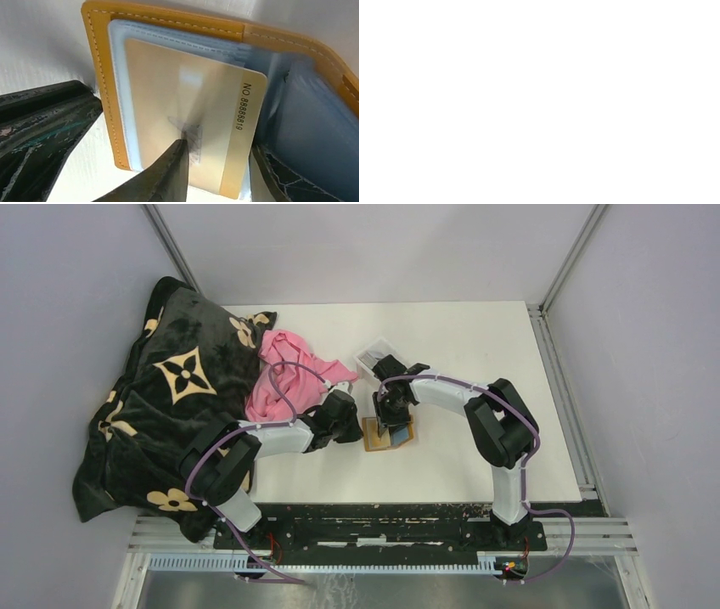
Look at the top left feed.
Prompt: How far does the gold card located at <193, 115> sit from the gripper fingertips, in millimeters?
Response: 21 mm

